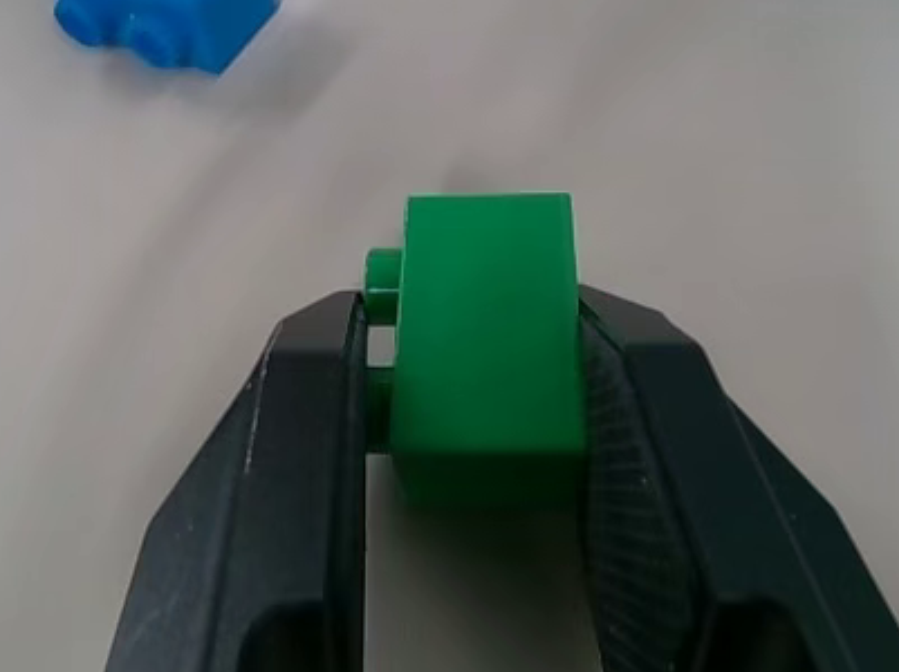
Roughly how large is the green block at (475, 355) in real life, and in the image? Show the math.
Physical span: about 3.2 cm
Opposite edges: (468, 196), (483, 505)
Span in the image = sqrt((483 - 468)^2 + (505 - 196)^2) = 309 px
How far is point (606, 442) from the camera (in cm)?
7.5
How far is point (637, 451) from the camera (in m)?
0.067
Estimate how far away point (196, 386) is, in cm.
10.7
